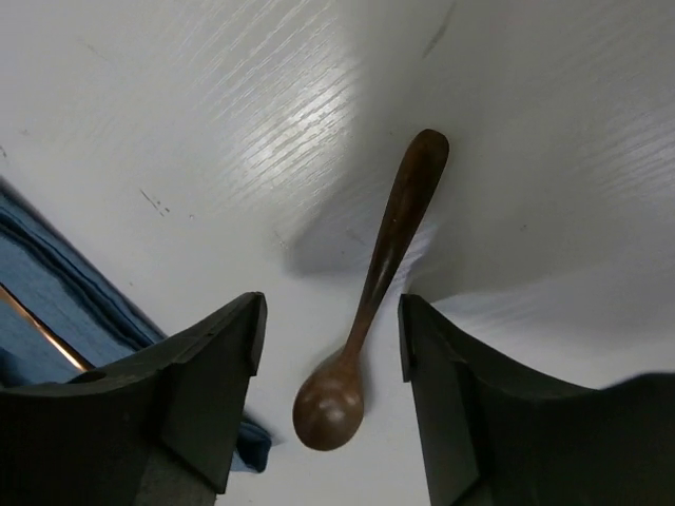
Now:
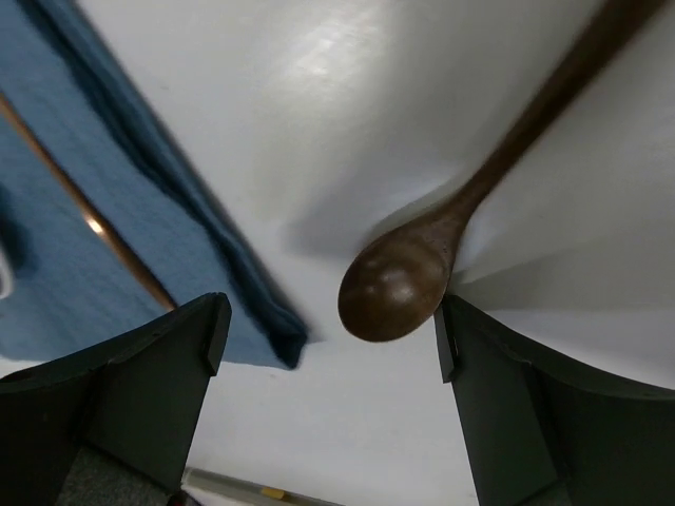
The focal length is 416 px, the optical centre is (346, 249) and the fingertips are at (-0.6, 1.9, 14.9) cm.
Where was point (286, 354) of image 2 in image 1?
[256, 460]
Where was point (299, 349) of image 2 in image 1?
[266, 452]
